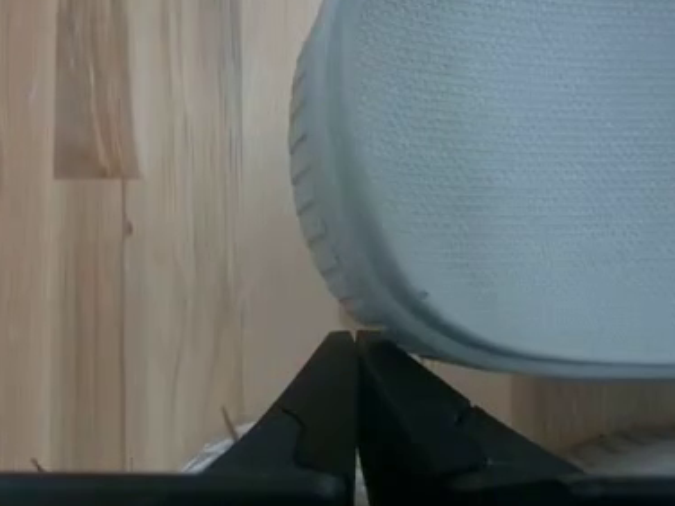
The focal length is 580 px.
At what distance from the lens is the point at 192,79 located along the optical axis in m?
0.275

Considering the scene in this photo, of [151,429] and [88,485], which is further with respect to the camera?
[151,429]

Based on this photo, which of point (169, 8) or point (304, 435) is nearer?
point (304, 435)

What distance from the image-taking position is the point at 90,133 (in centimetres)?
26.8

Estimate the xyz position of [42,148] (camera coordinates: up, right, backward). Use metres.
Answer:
(0.050, -0.140, -0.265)

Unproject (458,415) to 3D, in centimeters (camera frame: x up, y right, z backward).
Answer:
(-2.0, 1.5, -7.3)

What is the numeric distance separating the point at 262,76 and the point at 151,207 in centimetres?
8.2

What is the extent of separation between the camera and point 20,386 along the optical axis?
25.5cm

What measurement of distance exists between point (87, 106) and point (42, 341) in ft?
0.368

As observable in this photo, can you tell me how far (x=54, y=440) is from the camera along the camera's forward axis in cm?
25.5

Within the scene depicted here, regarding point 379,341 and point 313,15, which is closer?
point 379,341

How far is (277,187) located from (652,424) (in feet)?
0.697

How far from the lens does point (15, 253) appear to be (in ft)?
0.851

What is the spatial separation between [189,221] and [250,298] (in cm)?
4.6

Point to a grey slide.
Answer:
[602, 142]

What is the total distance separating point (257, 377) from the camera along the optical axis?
0.877 feet

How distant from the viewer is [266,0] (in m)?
0.282

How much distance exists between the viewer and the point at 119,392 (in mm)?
260
